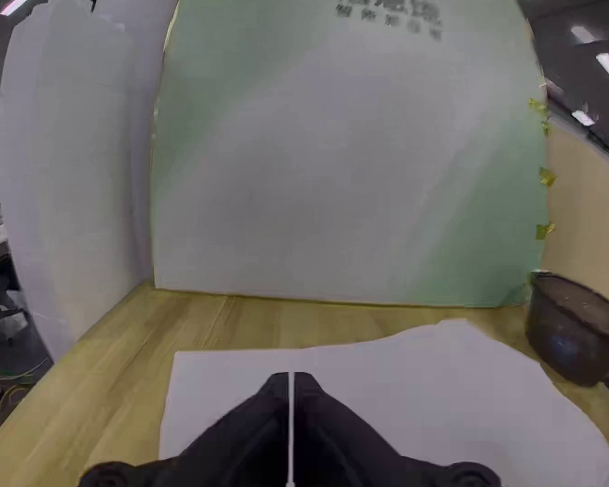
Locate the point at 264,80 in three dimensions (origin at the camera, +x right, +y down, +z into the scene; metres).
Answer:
(-0.085, -0.371, 0.514)

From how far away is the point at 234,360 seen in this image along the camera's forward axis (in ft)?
1.280

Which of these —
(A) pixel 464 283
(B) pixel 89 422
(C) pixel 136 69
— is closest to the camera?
(B) pixel 89 422

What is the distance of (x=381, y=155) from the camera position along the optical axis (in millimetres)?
559

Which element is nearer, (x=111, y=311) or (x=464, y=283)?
(x=111, y=311)

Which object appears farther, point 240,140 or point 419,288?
point 419,288

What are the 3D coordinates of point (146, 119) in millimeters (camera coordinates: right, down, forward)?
(-372, -310, 510)

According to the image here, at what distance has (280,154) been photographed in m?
0.547

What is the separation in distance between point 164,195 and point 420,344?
25.55 inches

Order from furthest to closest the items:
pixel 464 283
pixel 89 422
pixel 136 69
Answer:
pixel 464 283 > pixel 136 69 > pixel 89 422

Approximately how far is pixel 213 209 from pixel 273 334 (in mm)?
303

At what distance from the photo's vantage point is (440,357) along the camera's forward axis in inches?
16.80

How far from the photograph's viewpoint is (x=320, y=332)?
1.617 ft

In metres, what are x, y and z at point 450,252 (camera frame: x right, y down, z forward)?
(0.376, 0.016, 0.606)

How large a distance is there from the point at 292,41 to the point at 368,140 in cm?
30.2

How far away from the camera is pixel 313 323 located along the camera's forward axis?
0.526 metres

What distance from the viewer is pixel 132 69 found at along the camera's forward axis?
17.60 inches

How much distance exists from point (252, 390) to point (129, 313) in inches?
13.51

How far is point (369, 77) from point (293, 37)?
0.203 m

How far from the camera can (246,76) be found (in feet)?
1.672

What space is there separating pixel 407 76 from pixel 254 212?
0.503 m

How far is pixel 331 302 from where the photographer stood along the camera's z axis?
0.613 m
